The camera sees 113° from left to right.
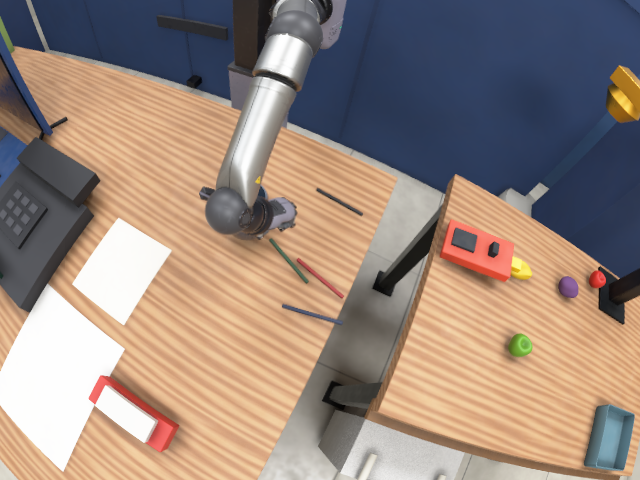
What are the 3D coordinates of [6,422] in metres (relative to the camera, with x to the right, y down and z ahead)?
(-0.732, 0.426, 0.414)

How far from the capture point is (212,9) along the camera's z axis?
138.7cm

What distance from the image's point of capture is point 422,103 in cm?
142.1

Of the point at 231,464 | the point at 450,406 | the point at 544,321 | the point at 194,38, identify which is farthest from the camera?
the point at 194,38

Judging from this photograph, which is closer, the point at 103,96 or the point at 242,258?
the point at 242,258

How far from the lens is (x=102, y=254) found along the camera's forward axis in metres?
0.640

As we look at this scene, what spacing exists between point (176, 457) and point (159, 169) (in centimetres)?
68.0

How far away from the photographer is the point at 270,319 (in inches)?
25.28

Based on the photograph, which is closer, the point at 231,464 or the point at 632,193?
the point at 231,464

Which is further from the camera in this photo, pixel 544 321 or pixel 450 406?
pixel 544 321

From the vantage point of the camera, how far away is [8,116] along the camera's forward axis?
2.602 ft

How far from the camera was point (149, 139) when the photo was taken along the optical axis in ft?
2.646

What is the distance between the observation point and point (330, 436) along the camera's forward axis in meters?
1.069

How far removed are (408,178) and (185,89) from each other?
63.99 inches

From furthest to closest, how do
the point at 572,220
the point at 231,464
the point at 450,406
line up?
the point at 572,220, the point at 450,406, the point at 231,464

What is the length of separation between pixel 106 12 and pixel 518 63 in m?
2.594

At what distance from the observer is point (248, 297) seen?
2.152 ft

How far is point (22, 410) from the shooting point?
440mm

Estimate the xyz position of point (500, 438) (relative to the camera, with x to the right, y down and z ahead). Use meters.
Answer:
(0.405, 0.445, 0.556)

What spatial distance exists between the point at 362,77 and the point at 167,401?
1.525 meters

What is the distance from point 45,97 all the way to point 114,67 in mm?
1614

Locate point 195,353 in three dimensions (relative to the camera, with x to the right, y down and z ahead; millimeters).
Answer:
(-248, 226, 588)

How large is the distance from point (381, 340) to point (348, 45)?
1.373 m
